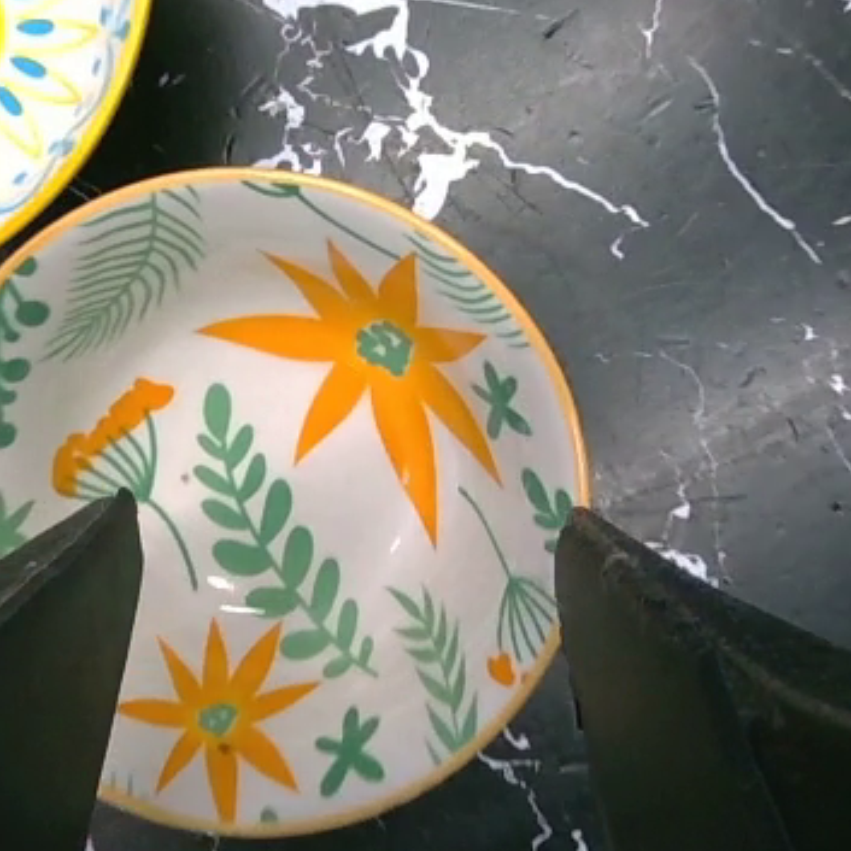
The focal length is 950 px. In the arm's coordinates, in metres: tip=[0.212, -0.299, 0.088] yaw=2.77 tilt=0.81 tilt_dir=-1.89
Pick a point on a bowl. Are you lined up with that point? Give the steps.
Bowl: pixel (331, 411)
Spot straight below the gripper: (362, 479)
Gap right in the image ≈ -0.007 m
Gap up in the image ≈ 0.015 m
Image right, in the arm's axes = (cos(yaw), sin(yaw)) = (cos(2.77), sin(2.77)) = (-0.932, 0.363)
Image up, in the arm's axes = (-sin(yaw), cos(yaw)) = (-0.363, -0.932)
Move = gap right × image right + gap up × image up = -0.007 × (-0.932, 0.363) + 0.015 × (-0.363, -0.932) = (0.001, -0.017) m
Goal = tip + move = (0.212, -0.299) + (0.001, -0.017) = (0.213, -0.316) m
Length of the move = √(0.001² + (-0.017)²) = 0.017 m
Lined up (within 0.02 m)? 0.017 < 0.02, so yes
